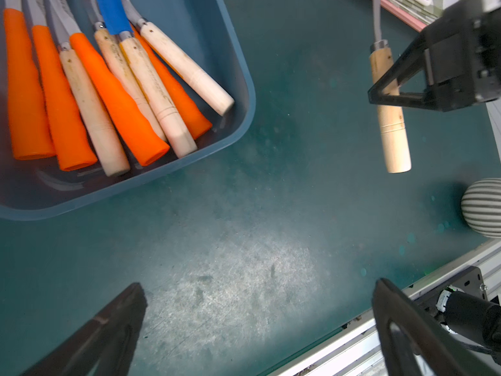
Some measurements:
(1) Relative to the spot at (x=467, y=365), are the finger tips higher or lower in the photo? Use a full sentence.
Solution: In the photo, the finger tips appear higher than the spot at (x=467, y=365).
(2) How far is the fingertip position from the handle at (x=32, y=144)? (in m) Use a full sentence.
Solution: Measured from the fingertips, the handle at (x=32, y=144) is 0.254 metres away.
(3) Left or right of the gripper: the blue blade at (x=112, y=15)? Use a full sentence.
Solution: Relative to the gripper, the blue blade at (x=112, y=15) is on the left.
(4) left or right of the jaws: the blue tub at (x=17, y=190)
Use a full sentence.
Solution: Relative to my fingers, the blue tub at (x=17, y=190) is on my left.
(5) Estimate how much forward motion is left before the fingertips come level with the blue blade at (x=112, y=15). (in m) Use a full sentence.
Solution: Only counting the approach direction, the blue blade at (x=112, y=15) is forward of the fingertip plane by 0.222 metres.
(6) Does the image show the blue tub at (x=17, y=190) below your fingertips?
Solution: No.
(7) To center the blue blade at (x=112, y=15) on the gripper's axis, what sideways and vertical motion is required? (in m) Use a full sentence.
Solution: To center the blue blade at (x=112, y=15) on the tool axis, the gripper moves 0.151 metres to the left and 0.129 metres up.
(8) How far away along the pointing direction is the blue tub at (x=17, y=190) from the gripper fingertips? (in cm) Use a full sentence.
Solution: Measured along the approach axis, the fingertips are short of the blue tub at (x=17, y=190) by 10.2 centimetres.
